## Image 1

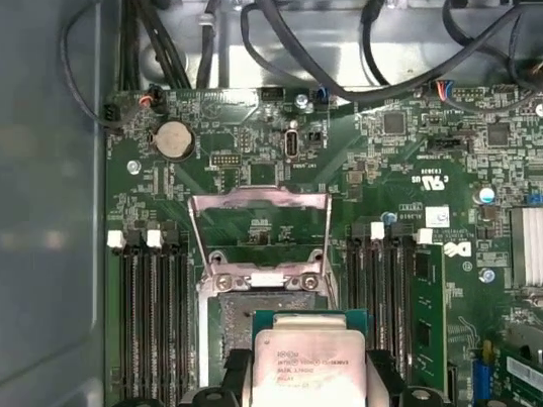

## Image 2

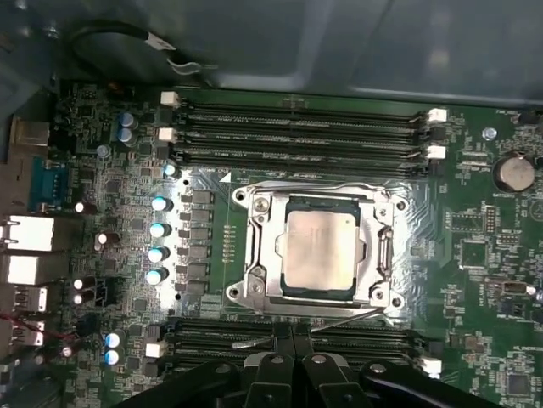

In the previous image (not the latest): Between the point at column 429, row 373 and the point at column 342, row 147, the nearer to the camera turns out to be the point at column 429, row 373.
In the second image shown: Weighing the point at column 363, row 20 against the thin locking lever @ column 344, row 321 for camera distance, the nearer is the point at column 363, row 20.
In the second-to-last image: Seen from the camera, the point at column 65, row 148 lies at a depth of 19 cm.
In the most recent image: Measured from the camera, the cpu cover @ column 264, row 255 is 19 cm away.
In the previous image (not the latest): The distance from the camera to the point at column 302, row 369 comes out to 15 cm.
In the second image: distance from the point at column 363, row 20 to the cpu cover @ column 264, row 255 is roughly 12 cm
